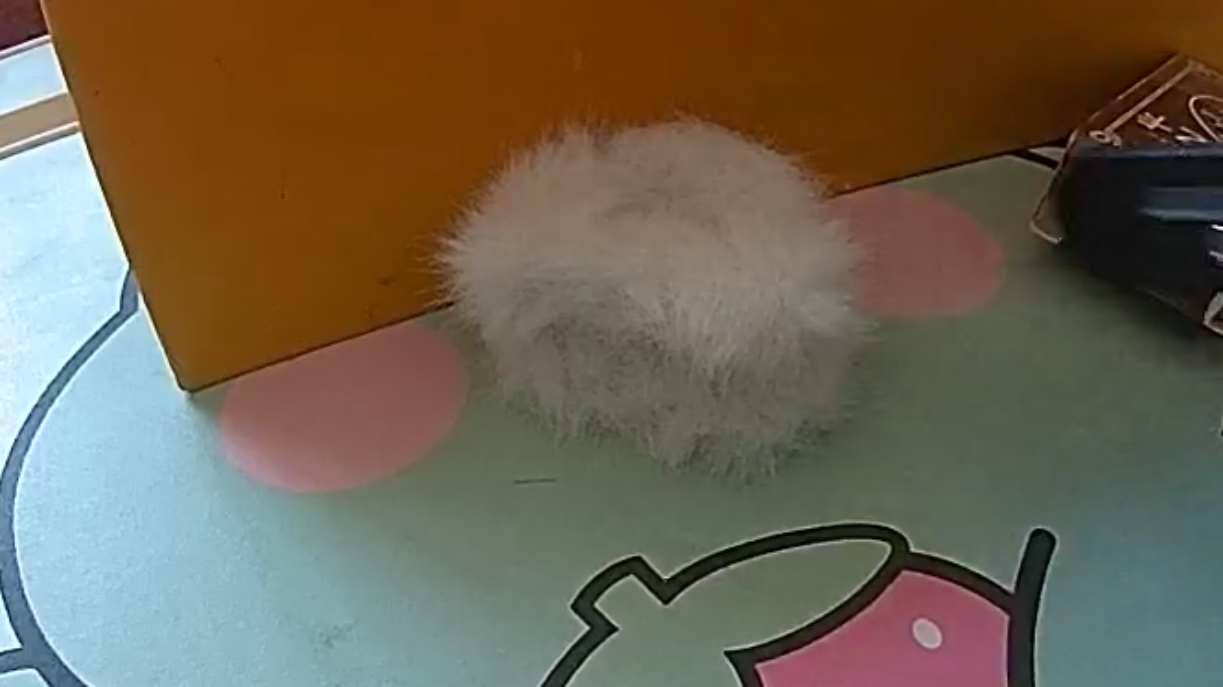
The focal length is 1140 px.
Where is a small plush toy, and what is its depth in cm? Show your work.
Pixel: (660, 284)
Edge pixels: (460, 223), (856, 345)
Size in pixels = √((856 − 460)² + (345 − 223)²) = 414 px
Real size ≈ 5.3 cm
Distance from the camera = focal length × real size ÷ size in pixels = 1140 × 5.3 ÷ 414 = 14.6 cm
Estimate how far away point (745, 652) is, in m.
0.133
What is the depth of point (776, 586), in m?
0.139
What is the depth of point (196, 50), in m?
0.123
